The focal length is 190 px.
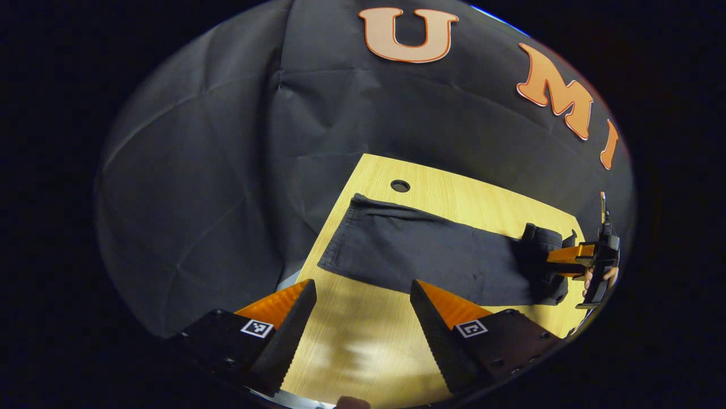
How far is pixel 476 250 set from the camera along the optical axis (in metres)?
0.32

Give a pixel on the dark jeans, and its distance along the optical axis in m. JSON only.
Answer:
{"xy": [431, 258], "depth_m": 0.306}

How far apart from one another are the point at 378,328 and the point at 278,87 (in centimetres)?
70.7

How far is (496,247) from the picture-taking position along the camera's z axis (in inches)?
12.84

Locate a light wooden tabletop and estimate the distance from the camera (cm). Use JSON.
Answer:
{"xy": [363, 341], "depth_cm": 20.2}

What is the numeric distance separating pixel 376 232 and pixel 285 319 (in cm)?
27.0

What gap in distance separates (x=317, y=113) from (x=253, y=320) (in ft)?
2.07

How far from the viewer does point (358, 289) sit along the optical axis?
0.27 m

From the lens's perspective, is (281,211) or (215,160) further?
(281,211)

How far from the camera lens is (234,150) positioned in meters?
0.36

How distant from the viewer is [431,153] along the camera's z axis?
547mm

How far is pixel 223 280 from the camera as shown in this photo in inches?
15.17

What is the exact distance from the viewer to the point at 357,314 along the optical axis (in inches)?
9.29

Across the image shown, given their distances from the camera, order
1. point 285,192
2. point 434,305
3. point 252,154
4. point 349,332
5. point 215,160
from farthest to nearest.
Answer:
point 285,192
point 252,154
point 215,160
point 349,332
point 434,305

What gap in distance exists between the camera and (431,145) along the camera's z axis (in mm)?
529

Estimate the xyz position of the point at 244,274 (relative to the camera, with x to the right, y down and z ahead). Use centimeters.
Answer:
(-40.0, 25.4, 48.3)

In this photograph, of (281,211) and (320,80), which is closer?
(320,80)

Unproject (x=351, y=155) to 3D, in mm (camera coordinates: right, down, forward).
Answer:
(-42, -225, 655)

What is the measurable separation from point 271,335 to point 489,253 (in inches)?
16.32
